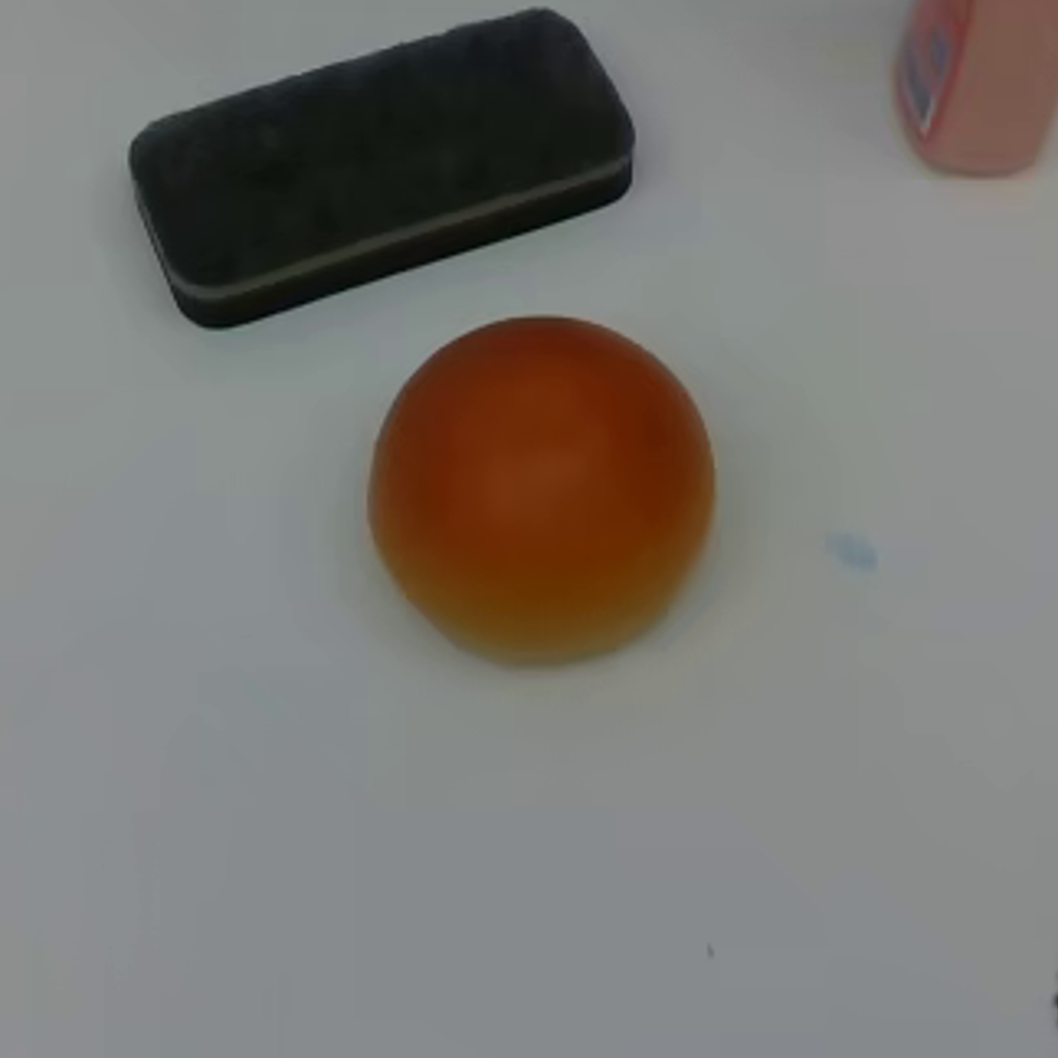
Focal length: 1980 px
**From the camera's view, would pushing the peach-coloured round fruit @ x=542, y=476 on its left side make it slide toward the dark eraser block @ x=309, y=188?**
no

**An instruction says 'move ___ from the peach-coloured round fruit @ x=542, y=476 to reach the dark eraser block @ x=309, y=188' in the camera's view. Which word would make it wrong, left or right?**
right

